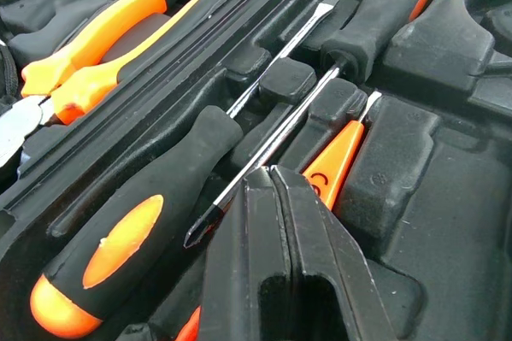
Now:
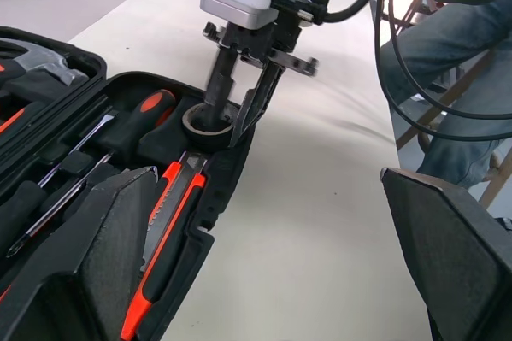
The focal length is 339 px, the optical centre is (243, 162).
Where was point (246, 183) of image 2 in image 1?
out of view
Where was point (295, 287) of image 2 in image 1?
out of view
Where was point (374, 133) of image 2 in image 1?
out of view
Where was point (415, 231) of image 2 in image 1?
on the gripper
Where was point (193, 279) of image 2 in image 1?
out of view
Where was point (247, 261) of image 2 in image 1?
out of view
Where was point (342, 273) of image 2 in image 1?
out of view
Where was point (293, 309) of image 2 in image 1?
out of view
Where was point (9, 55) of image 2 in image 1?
out of view
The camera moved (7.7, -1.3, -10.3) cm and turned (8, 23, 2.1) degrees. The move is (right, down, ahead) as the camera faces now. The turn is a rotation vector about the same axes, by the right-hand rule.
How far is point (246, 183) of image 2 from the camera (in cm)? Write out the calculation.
In image 1: out of view, so can't triangulate
Estimated depth ~ 26.8 cm
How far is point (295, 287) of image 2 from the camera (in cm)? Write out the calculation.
In image 1: out of view, so can't triangulate
Estimated depth ~ 21.5 cm
